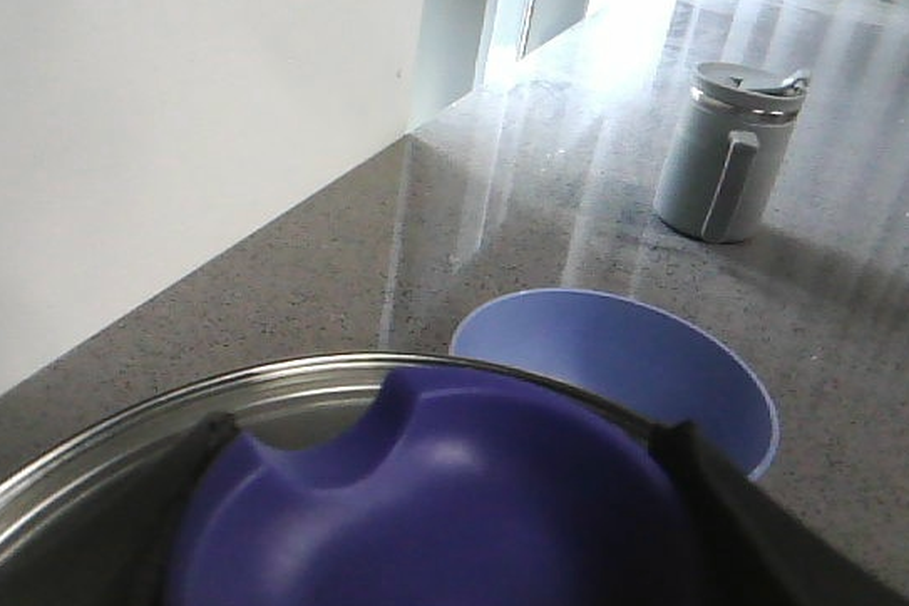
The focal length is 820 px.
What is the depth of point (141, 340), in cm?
44.0
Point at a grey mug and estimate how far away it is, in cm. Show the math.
Location: (734, 134)
Edge pixels: (700, 237), (754, 68)
Span in pixels = √((754 - 700)² + (237 - 68)²) = 177 px
Actual span ≈ 13.8 cm
Depth = focal length × actual span / span in pixels = 820 × 13.8 / 177 = 63.9 cm
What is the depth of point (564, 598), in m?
0.088
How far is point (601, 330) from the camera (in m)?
0.434
